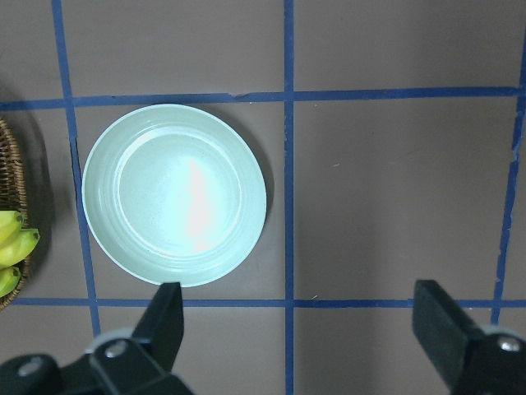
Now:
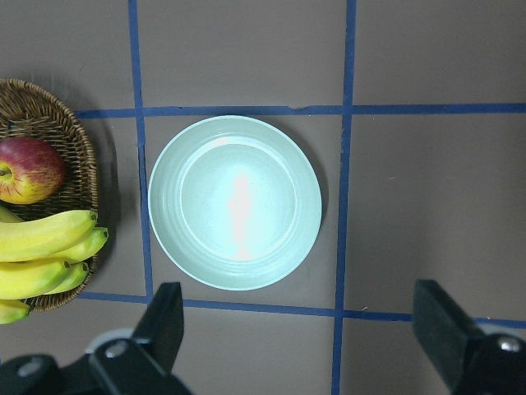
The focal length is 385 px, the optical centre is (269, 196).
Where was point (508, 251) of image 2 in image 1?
[450, 233]
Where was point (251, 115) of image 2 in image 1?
[190, 104]
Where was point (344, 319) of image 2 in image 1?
[295, 309]
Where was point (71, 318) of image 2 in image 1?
[8, 327]
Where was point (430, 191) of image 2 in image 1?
[374, 177]
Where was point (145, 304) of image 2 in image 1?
[87, 307]
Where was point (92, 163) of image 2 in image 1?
[17, 159]
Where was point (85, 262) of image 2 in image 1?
[15, 267]
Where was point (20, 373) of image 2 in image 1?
on the gripper
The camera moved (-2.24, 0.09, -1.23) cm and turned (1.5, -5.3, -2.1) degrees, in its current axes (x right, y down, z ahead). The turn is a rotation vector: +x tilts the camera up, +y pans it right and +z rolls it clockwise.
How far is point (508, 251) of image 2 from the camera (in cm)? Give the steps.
Match in image 1: (450, 233)
Lens distortion: small
Corrected for the turn = (450, 233) rotated by (-1.5, 5.3, 2.1) degrees = (494, 253)
Parallax in x = 494 − 508 = -14 px
Pixels from centre = 494 − 269 = 225 px
Depth = (focal length × move right − pixels from centre × move ahead) ÷ parallax = (385 × (-2.24) − 225 × (-1.23)) ÷ (-14) = (-862.4 − (-276.75)) ÷ (-14) = -585.65 ÷ (-14) = 41.8 cm
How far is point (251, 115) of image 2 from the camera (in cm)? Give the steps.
Match in image 1: (190, 104)
Lens distortion: small
Corrected for the turn = (190, 104) rotated by (-1.5, 5.3, 2.1) degrees = (230, 114)
Parallax in x = 230 − 251 = -21 px
Pixels from centre = 230 − 269 = -39 px
Depth = (focal length × move right − pixels from centre × move ahead) ÷ parallax = (385 × (-2.24) − (-39) × (-1.23)) ÷ (-21) = (-862.4 − 47.97) ÷ (-21) = -910.37 ÷ (-21) = 43.4 cm
